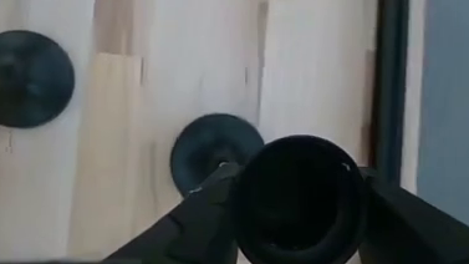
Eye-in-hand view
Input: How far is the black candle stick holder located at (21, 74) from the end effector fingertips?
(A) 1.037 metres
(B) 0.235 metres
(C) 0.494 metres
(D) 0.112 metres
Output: B
